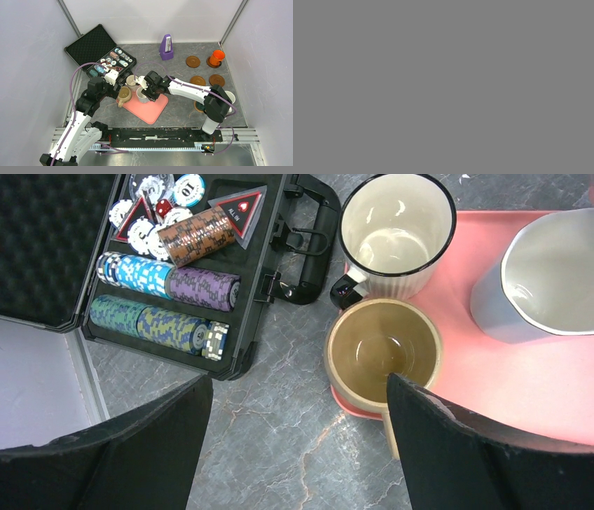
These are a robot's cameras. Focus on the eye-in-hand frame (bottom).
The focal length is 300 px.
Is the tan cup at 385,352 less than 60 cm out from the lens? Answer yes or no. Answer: yes
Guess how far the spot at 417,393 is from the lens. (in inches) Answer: Its depth is about 4.5 in.
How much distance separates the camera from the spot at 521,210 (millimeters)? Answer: I'd say 290 mm.
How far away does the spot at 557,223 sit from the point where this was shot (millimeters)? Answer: The camera is 206 mm from the spot at 557,223.
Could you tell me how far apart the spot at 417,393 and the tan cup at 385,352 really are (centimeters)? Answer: 20.2 cm
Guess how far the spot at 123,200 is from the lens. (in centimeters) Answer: Looks like 35.9 cm.
